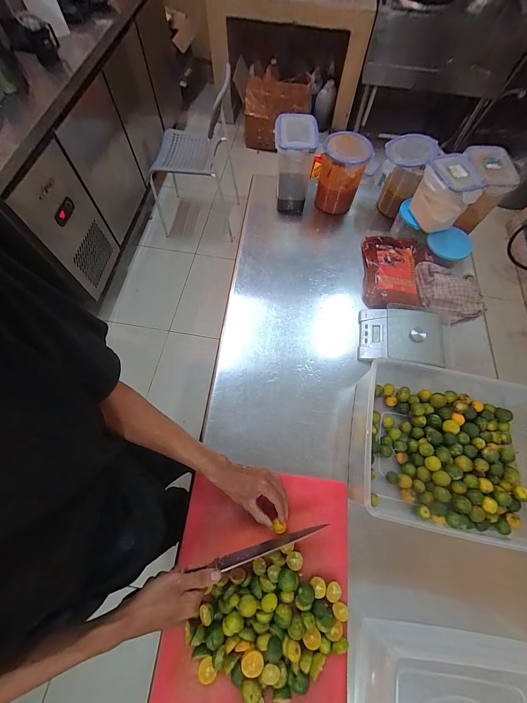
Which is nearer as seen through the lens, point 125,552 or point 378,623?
point 125,552

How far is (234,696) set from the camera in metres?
0.407

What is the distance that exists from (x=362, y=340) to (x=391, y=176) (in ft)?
1.616

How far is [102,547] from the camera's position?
1.125 ft

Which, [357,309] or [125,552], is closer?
[125,552]

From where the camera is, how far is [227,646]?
1.339ft

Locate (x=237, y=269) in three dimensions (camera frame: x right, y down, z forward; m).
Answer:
(-0.073, -0.228, 0.777)

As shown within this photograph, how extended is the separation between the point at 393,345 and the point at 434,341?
9.6cm

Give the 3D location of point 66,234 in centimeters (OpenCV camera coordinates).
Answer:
(-87.6, -51.5, 124.3)

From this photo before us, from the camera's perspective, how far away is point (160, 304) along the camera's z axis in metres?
1.956

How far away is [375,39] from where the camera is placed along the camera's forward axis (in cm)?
177.8

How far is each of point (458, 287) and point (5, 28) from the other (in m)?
1.987

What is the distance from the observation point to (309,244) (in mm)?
819

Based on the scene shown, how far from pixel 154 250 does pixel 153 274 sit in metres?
0.158

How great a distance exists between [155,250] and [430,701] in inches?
84.84

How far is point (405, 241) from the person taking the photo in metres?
0.791

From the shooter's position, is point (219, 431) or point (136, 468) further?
point (219, 431)

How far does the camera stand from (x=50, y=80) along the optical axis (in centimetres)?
126.6

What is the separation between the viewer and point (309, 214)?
0.848 meters

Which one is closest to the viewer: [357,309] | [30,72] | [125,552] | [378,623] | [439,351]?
[125,552]

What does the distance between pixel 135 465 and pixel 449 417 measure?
2.000 ft

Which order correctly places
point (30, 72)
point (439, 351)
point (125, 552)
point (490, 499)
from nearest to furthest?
point (125, 552) < point (490, 499) < point (439, 351) < point (30, 72)

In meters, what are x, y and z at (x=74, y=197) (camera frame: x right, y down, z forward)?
(-0.862, -0.701, 1.285)
